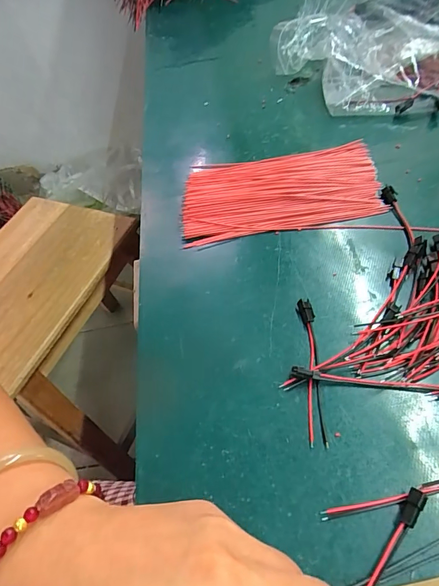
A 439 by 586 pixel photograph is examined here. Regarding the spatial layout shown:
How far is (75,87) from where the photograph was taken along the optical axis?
108.2 centimetres

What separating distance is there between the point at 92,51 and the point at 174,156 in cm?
72.6

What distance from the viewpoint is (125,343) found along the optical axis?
1.16m

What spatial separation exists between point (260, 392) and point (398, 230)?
0.598 feet

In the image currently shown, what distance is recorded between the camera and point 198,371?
0.27 metres

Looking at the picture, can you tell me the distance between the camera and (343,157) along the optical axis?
14.50 inches

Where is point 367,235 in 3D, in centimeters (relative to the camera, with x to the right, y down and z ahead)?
(12.4, -4.8, 32.4)

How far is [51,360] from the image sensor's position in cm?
60.1

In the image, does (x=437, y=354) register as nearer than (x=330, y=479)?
No

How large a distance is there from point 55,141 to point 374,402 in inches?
55.70

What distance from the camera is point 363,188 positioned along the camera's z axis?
0.34 meters

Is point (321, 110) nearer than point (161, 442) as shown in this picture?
No

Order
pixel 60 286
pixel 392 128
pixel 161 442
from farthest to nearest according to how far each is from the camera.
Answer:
pixel 60 286
pixel 392 128
pixel 161 442

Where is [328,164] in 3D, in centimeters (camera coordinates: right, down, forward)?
(10.3, -12.1, 36.4)

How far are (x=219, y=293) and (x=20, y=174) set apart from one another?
1.49 metres

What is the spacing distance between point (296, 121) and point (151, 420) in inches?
14.14

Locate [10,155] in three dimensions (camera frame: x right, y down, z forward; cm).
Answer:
(-77.3, -50.8, 142.8)

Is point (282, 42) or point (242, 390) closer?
point (242, 390)

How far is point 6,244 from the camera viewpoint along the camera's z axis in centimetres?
70.7

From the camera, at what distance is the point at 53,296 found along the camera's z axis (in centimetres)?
61.6

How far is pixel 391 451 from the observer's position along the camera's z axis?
0.23m

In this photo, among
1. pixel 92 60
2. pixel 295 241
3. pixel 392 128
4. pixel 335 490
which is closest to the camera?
pixel 335 490

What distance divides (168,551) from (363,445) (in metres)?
0.14
